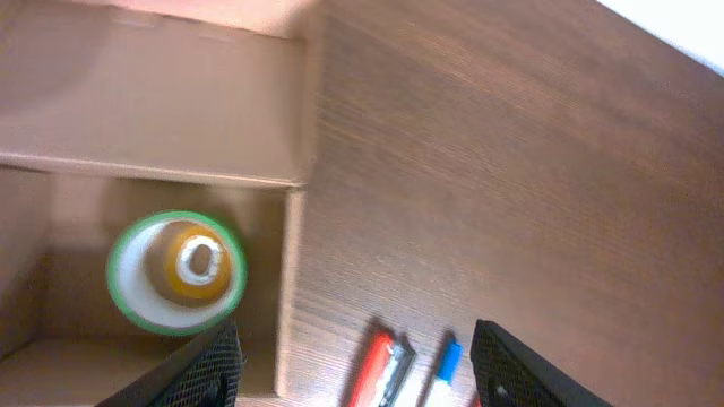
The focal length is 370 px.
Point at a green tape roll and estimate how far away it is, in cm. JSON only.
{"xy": [164, 317], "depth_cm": 27.0}
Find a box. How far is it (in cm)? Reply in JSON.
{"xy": [156, 103], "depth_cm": 22.9}
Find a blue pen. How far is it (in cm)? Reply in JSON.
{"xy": [441, 383], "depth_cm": 34.5}
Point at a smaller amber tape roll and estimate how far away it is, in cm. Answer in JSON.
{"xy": [207, 292], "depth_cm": 30.4}
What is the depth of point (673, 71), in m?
0.416
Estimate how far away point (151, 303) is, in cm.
27.8
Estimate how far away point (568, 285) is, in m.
0.389
